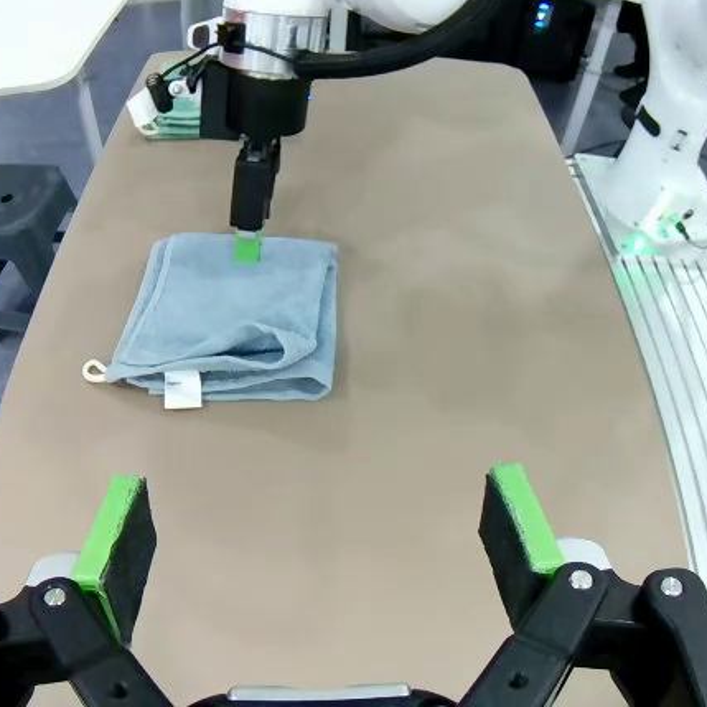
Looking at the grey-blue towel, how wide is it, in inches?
7.7 in.
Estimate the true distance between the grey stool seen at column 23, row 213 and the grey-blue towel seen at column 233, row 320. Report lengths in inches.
39.6 in.
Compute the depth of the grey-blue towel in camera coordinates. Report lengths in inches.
21.5 in.
